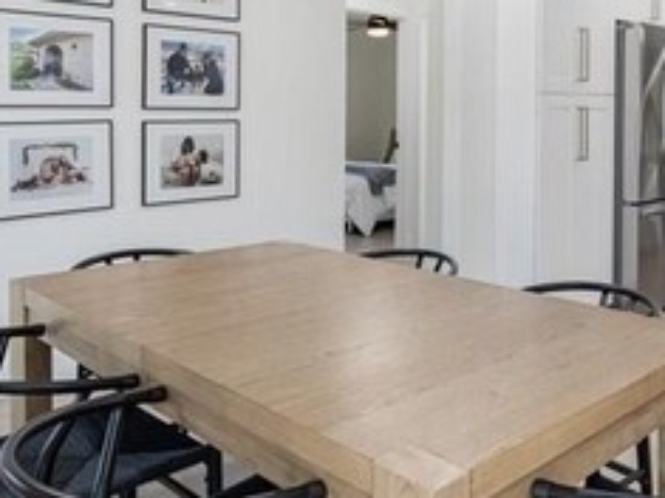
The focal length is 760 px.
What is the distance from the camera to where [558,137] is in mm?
3906

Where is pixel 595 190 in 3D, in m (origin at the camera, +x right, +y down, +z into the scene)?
(1.52, -0.33, 4.20)

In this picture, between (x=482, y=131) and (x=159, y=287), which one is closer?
(x=159, y=287)

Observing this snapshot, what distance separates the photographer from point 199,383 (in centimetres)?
154

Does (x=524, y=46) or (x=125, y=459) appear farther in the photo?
(x=524, y=46)

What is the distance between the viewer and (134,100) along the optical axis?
379 cm

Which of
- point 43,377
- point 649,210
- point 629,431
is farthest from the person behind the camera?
point 649,210

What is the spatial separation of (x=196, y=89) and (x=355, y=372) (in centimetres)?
276

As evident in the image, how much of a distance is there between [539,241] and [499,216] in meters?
0.25

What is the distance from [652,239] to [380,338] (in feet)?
10.8

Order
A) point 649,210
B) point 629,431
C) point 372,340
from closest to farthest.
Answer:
point 629,431 → point 372,340 → point 649,210

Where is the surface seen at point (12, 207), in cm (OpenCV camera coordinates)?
(-131, -21, 355)

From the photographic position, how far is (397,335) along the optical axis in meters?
1.72

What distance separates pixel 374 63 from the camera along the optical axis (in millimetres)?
10155

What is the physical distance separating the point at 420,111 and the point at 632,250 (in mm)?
2249

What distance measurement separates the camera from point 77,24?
3558 millimetres

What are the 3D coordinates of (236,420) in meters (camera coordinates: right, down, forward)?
(-0.15, 0.28, 1.45)

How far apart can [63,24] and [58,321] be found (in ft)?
6.25

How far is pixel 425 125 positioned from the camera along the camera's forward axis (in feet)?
19.2

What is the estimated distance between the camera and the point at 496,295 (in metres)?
2.02

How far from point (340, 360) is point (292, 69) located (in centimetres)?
297

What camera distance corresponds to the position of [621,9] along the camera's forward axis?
4153 millimetres
